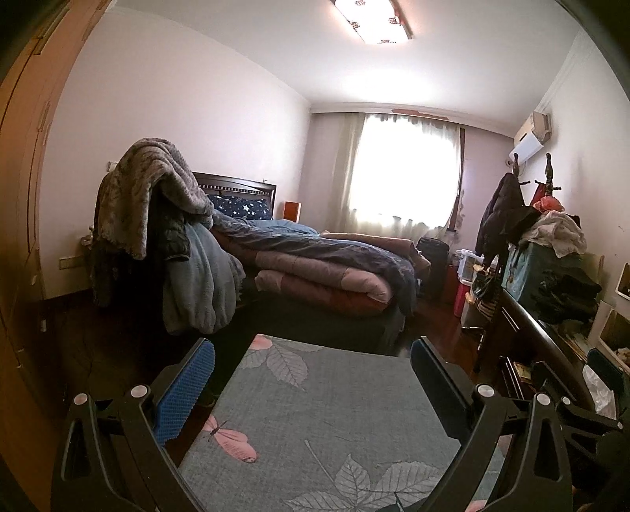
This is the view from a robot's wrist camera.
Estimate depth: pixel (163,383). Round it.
7 cm or so.

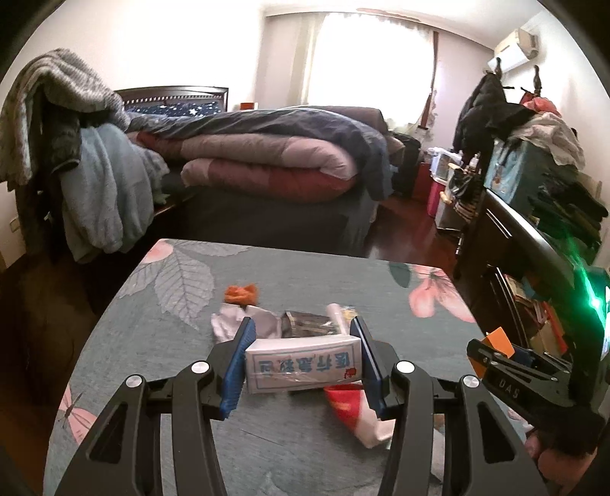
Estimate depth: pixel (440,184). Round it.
199 cm or so.

